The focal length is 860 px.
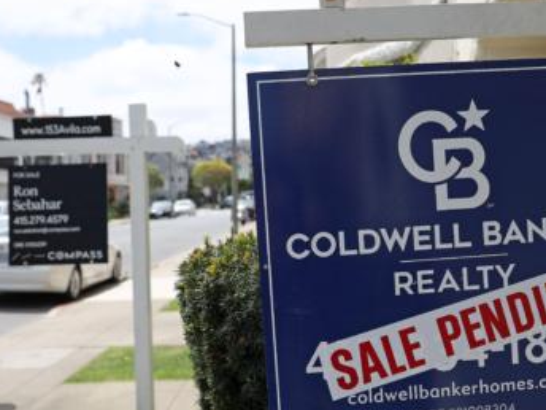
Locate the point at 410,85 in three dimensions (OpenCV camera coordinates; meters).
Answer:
(0.36, -0.32, 2.28)

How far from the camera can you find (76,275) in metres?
15.3

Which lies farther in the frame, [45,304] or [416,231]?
[45,304]

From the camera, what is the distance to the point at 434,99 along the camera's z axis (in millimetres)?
2277

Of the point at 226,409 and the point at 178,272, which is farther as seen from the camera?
the point at 178,272

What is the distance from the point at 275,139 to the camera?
226cm

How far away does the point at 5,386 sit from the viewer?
798 centimetres

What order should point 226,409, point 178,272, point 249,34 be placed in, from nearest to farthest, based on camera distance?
point 249,34 → point 226,409 → point 178,272

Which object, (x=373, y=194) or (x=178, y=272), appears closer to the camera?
(x=373, y=194)

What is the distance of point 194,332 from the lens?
11.2 ft

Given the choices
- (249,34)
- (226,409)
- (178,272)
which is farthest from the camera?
(178,272)

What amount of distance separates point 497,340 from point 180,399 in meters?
5.26

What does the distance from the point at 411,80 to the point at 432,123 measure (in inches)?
5.0

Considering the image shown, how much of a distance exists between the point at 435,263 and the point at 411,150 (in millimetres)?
306

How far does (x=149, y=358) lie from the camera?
5953 mm

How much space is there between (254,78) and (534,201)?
0.81 metres

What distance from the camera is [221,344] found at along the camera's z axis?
299 centimetres

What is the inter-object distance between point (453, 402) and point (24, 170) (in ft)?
17.2

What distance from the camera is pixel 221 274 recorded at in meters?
3.14

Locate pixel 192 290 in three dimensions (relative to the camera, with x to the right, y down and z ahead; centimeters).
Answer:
(-32, 34, 343)

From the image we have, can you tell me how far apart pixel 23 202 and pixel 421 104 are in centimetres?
508

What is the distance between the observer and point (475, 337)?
2265 millimetres

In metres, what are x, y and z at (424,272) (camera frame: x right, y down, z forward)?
(0.40, 0.18, 2.27)
